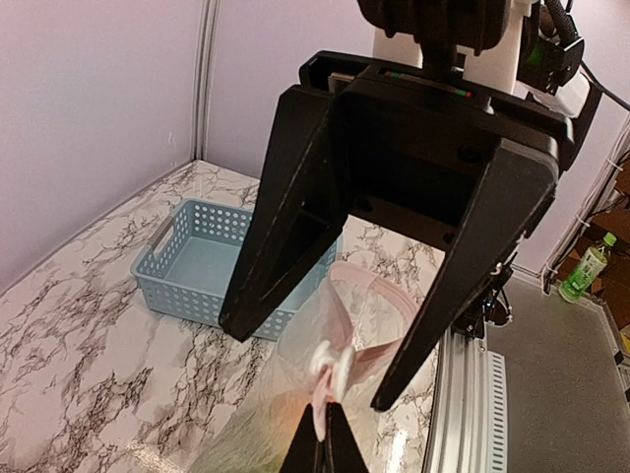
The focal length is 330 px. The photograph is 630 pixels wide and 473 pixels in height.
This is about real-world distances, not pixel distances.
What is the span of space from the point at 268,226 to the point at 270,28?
77.1cm

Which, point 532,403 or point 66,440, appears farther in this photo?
point 532,403

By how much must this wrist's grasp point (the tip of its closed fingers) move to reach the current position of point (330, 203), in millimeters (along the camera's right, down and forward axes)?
(2, -67, 26)

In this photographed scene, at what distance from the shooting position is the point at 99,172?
0.576 metres

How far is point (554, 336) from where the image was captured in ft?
1.936

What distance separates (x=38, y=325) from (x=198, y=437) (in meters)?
0.310

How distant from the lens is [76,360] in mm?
358

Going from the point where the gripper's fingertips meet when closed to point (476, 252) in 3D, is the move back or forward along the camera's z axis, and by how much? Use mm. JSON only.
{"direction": "back", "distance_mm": 17}

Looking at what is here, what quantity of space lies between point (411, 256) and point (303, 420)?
669 mm

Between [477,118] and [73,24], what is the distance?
63.4 centimetres

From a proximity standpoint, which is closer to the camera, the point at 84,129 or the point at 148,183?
the point at 84,129

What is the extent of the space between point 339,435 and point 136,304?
49.1 cm

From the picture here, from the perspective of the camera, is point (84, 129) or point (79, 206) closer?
point (84, 129)

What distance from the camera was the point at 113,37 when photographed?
1.512 ft

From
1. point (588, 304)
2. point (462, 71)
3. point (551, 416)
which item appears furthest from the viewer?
point (588, 304)

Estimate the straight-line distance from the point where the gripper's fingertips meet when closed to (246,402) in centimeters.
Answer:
34.2

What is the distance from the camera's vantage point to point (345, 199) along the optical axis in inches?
5.08

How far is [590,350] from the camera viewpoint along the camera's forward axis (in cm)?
57.0

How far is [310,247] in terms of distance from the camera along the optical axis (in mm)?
120

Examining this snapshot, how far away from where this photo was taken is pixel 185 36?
645 mm

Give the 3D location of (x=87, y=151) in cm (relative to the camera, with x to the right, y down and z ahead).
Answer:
(-45.8, -17.9, 52.3)

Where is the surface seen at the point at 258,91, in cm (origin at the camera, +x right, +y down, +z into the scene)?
(-15.7, -37.7, 76.0)

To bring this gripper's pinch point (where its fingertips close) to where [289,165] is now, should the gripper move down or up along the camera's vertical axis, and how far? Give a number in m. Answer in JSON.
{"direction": "up", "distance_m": 0.075}

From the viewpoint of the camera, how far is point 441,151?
96 millimetres

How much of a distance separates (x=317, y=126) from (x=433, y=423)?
45.5 cm

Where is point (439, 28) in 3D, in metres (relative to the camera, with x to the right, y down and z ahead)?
(0.032, -0.059, 0.074)

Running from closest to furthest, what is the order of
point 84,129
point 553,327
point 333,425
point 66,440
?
point 333,425
point 66,440
point 84,129
point 553,327
